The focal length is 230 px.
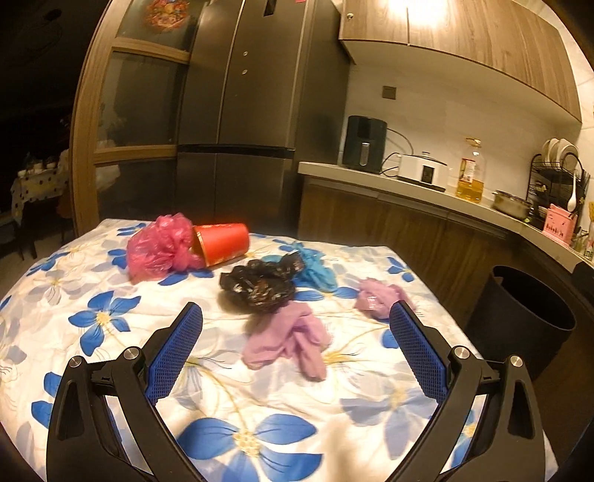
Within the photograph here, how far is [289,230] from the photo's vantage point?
1.032 m

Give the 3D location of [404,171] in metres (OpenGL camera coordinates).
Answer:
(0.539, 0.355, -1.009)

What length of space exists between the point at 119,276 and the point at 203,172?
891 mm

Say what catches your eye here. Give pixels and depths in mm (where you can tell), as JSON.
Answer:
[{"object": "red cup", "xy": [222, 243], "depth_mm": 333}, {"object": "crumpled pale purple bag", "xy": [289, 339], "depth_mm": 207}, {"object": "blue bag", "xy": [315, 268], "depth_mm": 331}, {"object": "pink bag", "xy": [159, 248], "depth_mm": 279}, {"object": "black bag", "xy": [260, 285], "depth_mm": 238}, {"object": "table", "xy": [136, 426]}]

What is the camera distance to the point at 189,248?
30.9 cm

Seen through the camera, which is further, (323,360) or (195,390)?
(323,360)

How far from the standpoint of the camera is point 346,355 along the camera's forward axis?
0.684ft

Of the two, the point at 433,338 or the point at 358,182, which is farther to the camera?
the point at 358,182

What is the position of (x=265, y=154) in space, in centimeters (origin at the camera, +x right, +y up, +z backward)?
(-11.9, 34.9, -86.0)

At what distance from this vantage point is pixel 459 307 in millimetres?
800

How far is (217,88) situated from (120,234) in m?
0.853

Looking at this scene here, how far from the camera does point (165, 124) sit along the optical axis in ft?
3.518

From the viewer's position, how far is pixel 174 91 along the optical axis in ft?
3.317

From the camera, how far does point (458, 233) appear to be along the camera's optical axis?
0.734 meters

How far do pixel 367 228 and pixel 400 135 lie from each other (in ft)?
2.415

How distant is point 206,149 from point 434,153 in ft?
4.180

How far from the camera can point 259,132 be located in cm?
83.9

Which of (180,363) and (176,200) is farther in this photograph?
(176,200)
